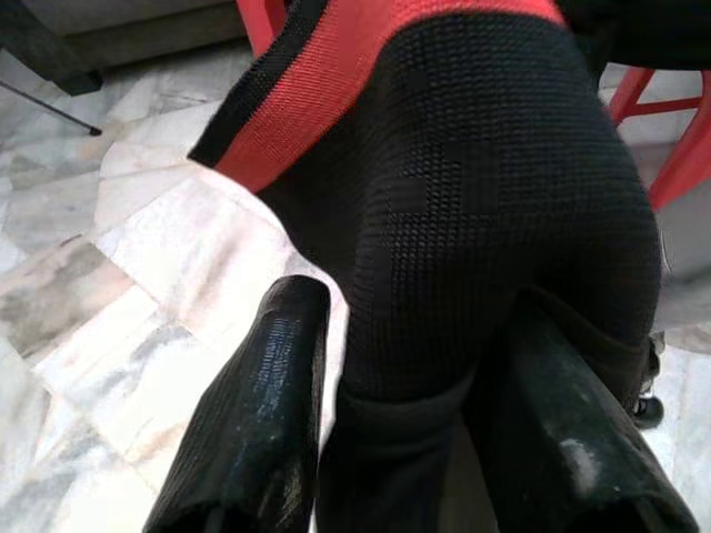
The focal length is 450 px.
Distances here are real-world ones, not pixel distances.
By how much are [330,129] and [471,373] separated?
0.05 meters

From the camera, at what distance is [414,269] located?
0.06 metres

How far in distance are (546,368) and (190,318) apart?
1.07 meters

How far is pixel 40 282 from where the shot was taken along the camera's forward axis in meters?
1.19

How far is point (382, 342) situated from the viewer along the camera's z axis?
2.57 inches

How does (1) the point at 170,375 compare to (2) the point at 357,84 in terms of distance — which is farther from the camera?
(1) the point at 170,375

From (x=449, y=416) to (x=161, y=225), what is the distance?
125.6 centimetres

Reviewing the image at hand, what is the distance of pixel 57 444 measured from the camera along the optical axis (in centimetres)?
96.2

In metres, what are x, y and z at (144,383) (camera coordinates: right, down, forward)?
(-0.474, 0.261, 0.984)

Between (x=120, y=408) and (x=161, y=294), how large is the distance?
26.9cm

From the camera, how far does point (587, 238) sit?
0.06 meters

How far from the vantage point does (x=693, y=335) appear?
32.08 inches

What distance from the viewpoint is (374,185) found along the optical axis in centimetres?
6.7

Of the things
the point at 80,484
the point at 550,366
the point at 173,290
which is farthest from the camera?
the point at 173,290

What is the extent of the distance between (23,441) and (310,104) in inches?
48.57

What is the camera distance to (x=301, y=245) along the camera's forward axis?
0.12m

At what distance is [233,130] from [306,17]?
0.03 m

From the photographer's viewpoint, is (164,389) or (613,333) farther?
(164,389)

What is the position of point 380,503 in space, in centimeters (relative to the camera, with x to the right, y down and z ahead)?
(0.3, 4.0, 7.5)

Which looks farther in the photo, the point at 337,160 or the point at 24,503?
the point at 24,503

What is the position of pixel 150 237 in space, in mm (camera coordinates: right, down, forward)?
(-556, -75, 1186)

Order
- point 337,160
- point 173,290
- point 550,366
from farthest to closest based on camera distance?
point 173,290
point 337,160
point 550,366

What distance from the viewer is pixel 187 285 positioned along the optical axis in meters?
1.08
